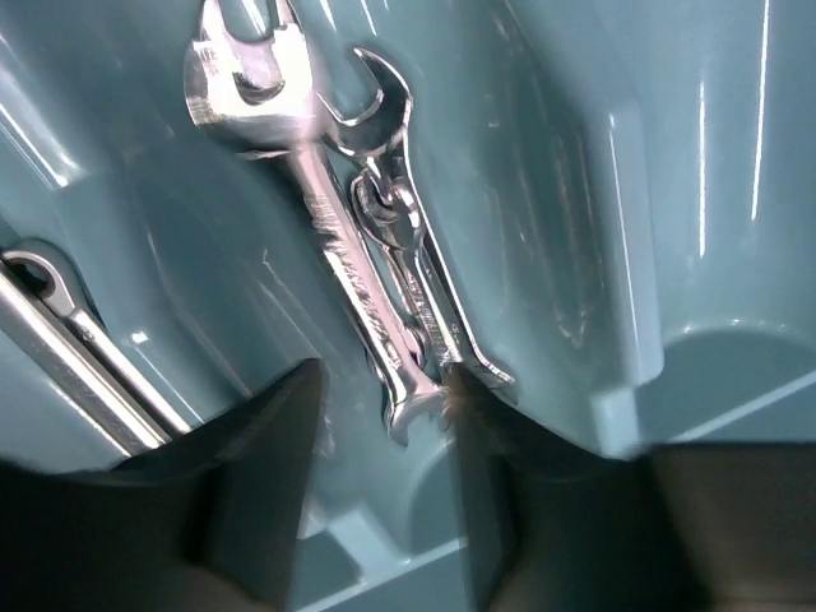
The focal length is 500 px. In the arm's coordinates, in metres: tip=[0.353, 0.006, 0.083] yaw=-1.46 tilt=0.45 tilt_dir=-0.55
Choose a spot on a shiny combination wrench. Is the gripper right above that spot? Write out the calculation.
Shiny combination wrench: pixel (344, 244)
Going straight down, the gripper lands at: (352, 296)
Offset right in the image ≈ -0.002 m
Offset up in the image ≈ 0.021 m
Image right, in the arm's axes = (cos(yaw), sin(yaw)) = (cos(-1.46), sin(-1.46)) = (0.111, -0.994)
Image up, in the arm's axes = (-sin(yaw), cos(yaw)) = (0.994, 0.111)
Move = offset right × image right + offset up × image up = -0.002 × (0.111, -0.994) + 0.021 × (0.994, 0.111) = (0.021, 0.004) m
Goal = tip + move = (0.353, 0.006) + (0.021, 0.004) = (0.374, 0.010) m
Length of the move = √(0.021² + 0.004²) = 0.021 m
Lined up (within 0.02 m)? 0.021 ≥ 0.02, so no
